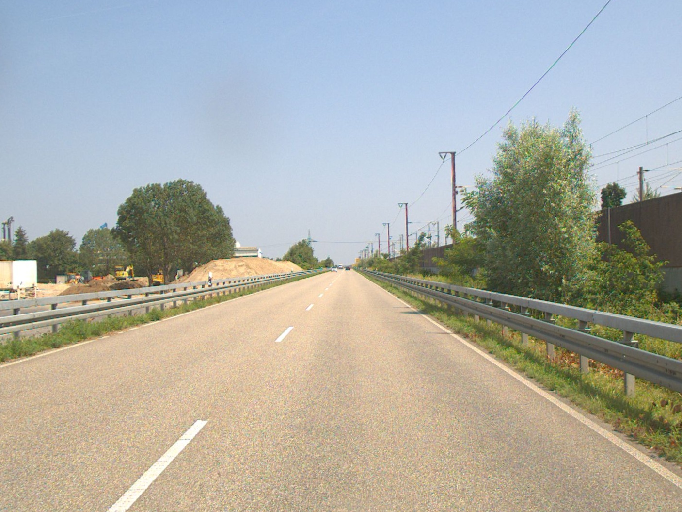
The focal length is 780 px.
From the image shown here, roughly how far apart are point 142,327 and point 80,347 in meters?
4.63

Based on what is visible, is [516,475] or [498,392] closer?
[516,475]

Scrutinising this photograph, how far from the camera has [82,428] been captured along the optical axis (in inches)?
293

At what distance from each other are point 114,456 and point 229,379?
4283 millimetres

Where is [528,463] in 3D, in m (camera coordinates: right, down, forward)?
(1.45, 1.53, 6.00)

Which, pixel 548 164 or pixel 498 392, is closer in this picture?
pixel 498 392

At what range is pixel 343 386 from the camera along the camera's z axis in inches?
392

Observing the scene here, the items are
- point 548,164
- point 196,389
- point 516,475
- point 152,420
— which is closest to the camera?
point 516,475

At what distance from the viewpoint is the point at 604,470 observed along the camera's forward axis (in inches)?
228

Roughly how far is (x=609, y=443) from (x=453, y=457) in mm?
1492

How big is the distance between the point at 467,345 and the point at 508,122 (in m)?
12.4

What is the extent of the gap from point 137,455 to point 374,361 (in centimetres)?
653

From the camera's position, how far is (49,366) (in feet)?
39.8

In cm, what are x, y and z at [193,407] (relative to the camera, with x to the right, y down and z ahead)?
(-158, 154, 843)

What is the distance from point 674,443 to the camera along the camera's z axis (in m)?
6.45

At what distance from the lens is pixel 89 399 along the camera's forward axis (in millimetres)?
9056

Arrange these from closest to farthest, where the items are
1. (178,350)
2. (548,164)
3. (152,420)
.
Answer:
(152,420), (178,350), (548,164)

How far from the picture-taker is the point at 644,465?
5984mm

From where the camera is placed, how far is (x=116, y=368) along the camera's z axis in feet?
38.4

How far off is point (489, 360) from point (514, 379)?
2.10 metres

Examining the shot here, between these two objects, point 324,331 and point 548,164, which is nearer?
point 324,331

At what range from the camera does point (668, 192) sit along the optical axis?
24.8 metres

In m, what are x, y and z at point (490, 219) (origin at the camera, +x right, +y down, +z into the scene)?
(4.89, -1.14, 25.55)
